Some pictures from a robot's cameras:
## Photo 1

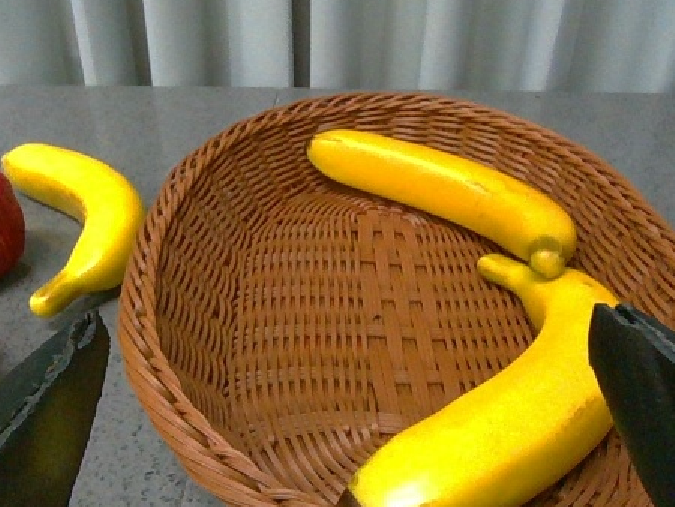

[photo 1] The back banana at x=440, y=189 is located 278 mm from the end effector's fingertips.
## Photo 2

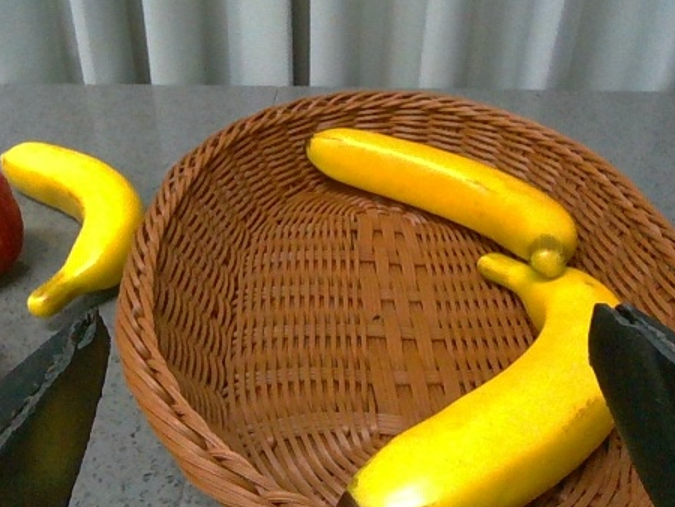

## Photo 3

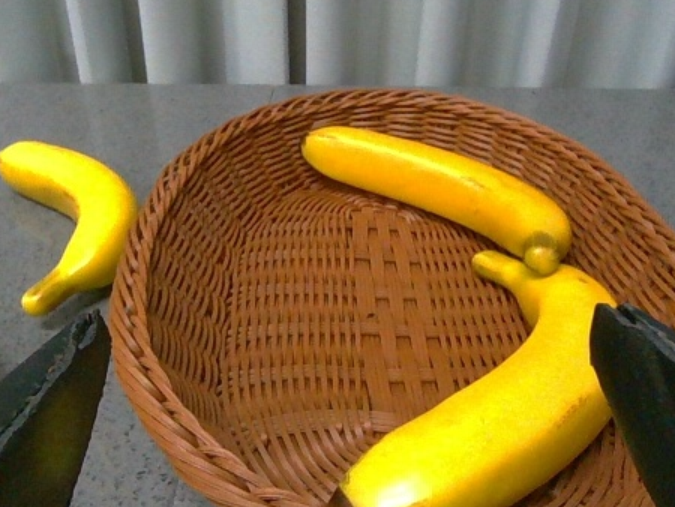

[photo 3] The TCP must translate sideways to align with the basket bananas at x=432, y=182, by 82 mm right.
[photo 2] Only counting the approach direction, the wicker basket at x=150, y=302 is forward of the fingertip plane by 111 mm.
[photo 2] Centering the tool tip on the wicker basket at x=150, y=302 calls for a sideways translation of 62 mm left.
